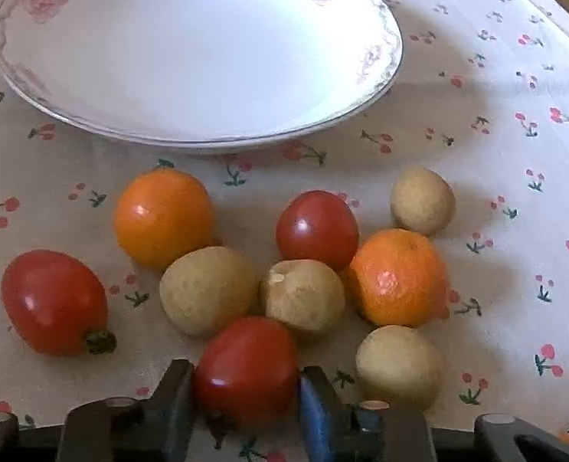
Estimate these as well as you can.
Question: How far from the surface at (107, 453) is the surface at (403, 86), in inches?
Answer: about 9.7 inches

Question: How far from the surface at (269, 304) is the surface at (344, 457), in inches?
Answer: about 3.1 inches

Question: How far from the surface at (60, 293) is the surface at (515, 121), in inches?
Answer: about 9.5 inches

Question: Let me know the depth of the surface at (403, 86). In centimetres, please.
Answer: about 28.6 centimetres

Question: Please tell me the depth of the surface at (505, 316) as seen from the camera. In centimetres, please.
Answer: about 20.9 centimetres

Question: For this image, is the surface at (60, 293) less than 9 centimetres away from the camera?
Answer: no

